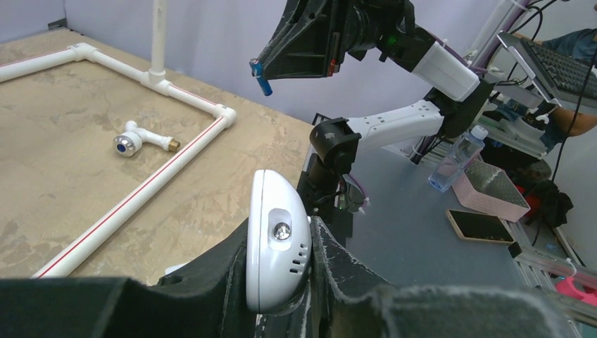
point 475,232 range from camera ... 67.5 centimeters
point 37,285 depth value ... 3.3 centimeters
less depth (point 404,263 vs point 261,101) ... Point 404,263
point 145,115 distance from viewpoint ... 62.0 centimeters
